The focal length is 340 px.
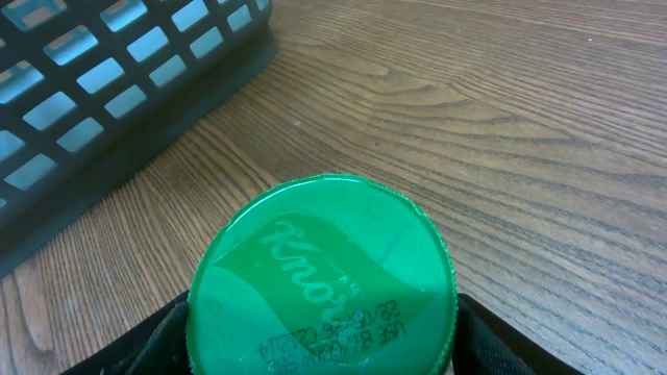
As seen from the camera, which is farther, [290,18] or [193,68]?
[290,18]

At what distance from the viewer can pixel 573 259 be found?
0.479 ft

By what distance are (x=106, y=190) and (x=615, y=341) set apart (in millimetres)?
319

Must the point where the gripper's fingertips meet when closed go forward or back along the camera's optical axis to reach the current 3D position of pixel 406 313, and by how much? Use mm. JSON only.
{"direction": "back", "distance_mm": 24}

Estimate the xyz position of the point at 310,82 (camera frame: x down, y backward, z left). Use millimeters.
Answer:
(-85, -279, 17)

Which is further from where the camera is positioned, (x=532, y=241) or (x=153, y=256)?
(x=153, y=256)

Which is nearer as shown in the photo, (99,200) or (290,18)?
(99,200)

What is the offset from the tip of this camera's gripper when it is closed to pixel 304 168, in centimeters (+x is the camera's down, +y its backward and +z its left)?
(-4.7, -12.8, 1.7)

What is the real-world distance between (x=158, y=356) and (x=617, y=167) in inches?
8.07

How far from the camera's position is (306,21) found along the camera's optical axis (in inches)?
13.54

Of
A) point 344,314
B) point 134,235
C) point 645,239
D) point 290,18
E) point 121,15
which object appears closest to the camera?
point 344,314

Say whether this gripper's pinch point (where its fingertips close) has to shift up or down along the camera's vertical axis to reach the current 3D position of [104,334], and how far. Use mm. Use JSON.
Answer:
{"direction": "down", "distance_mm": 50}

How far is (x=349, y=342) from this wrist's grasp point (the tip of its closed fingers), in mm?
25

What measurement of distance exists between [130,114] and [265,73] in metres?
0.12

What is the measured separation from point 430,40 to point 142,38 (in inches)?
8.28

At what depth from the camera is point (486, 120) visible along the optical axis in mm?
204

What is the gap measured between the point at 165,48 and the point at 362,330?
243 millimetres

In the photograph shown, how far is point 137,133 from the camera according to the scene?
0.841 feet

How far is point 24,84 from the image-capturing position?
0.19 metres

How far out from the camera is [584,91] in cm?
19.7

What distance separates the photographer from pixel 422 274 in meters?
0.07

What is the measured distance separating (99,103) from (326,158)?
0.515ft

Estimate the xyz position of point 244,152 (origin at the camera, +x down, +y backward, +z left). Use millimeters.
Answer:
(-25, -250, 64)

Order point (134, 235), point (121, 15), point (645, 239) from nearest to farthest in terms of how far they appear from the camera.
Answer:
1. point (645, 239)
2. point (121, 15)
3. point (134, 235)

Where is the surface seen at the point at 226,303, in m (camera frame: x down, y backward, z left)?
(0.028, -0.080, 0.025)

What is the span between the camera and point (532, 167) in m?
0.18

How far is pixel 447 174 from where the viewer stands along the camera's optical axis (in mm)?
190
